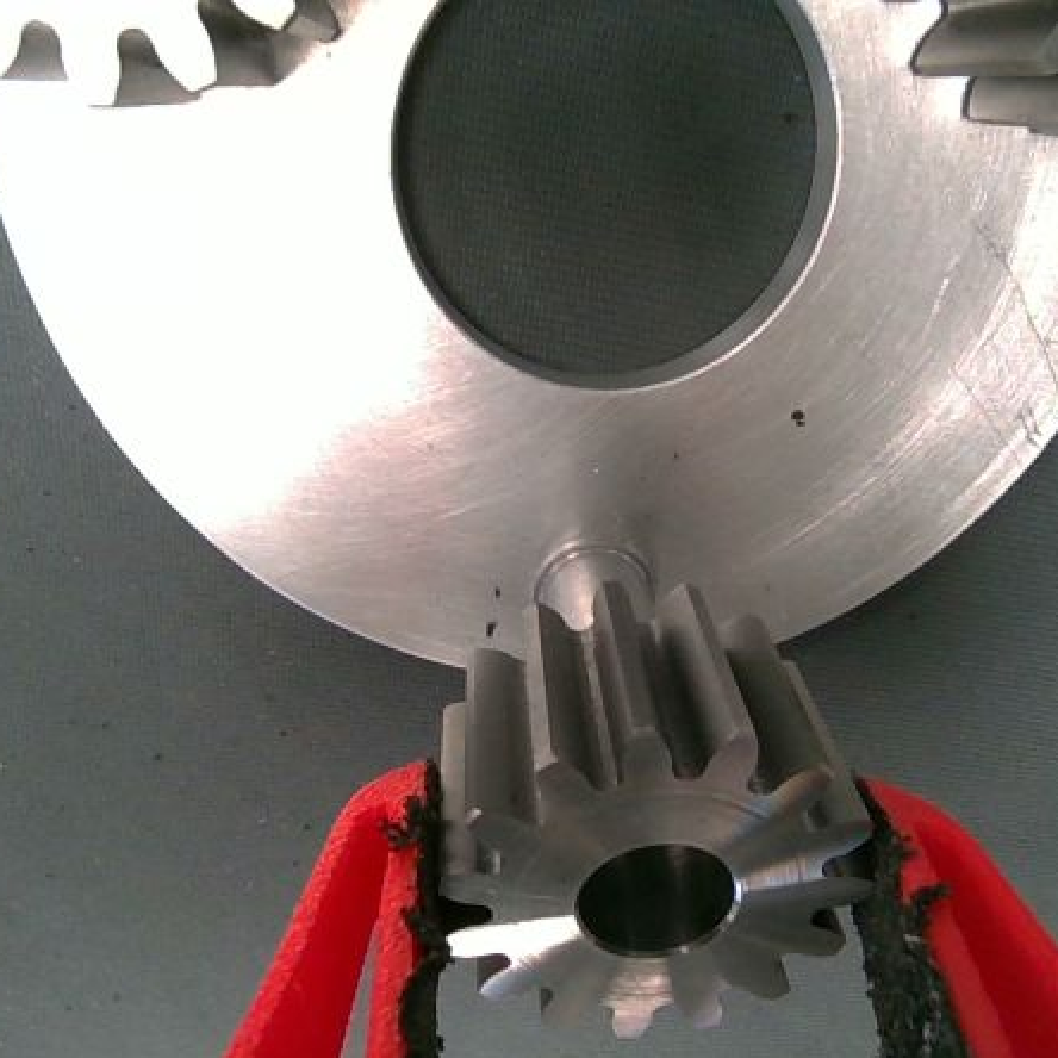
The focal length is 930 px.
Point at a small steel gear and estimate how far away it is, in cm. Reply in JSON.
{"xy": [654, 808], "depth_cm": 8.0}
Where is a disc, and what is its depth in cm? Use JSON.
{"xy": [241, 310], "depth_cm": 10.7}
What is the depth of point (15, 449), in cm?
11.8
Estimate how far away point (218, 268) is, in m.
0.10
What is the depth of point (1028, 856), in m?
0.17
